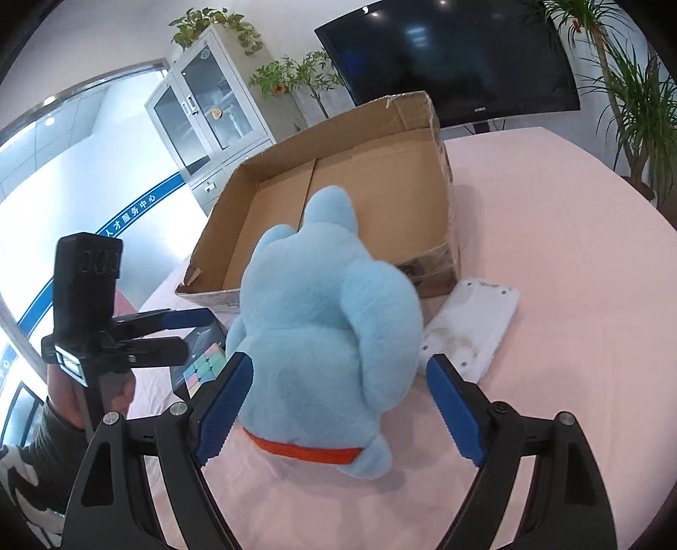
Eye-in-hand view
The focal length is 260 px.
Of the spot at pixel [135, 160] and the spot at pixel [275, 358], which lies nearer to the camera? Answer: The spot at pixel [275, 358]
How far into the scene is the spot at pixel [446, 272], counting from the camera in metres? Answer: 0.215 m
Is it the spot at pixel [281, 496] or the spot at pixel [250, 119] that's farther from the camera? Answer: The spot at pixel [250, 119]
